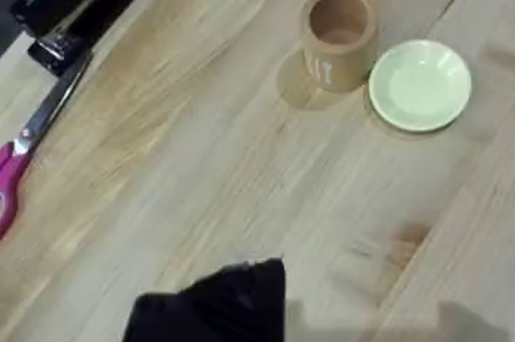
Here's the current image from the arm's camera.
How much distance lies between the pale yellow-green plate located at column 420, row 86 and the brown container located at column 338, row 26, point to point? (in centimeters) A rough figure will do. around 8 centimeters
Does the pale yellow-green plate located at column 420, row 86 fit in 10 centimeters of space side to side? yep
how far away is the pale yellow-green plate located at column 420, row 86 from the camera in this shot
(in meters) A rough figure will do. around 0.44 meters
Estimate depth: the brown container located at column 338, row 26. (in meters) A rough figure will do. around 0.43 meters
